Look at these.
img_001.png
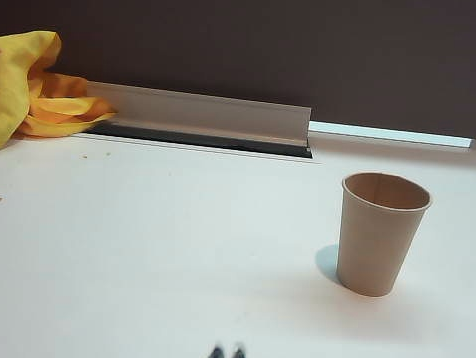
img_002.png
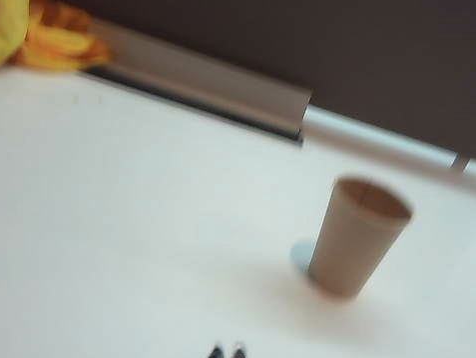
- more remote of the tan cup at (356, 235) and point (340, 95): Point (340, 95).
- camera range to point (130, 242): 39.0 cm.
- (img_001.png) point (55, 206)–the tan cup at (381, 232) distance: 33.3 cm.
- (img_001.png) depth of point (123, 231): 45.6 cm.
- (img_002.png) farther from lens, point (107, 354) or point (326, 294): Point (326, 294).
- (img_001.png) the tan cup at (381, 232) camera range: 35.5 cm.
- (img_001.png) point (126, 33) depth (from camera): 73.1 cm.
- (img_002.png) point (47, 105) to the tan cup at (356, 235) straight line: 40.0 cm.
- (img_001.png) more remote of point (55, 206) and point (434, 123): Point (434, 123).
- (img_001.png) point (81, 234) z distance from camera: 44.4 cm.
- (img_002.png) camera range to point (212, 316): 34.3 cm.
